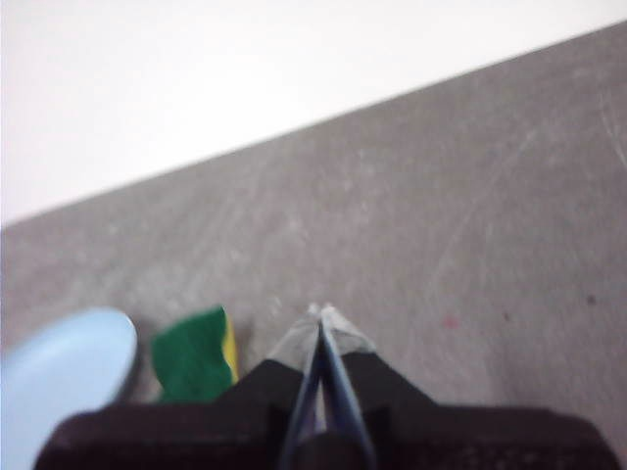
Input: displacement to the sponge at (195,353), fingertip origin, gripper axes
Output: left 9.4 centimeters, down 13.3 centimeters, forward 16.4 centimeters
